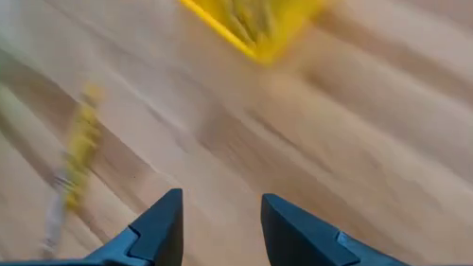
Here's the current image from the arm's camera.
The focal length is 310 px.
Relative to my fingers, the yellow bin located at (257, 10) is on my right.
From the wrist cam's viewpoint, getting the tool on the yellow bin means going up.
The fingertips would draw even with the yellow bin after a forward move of 7.3 inches.
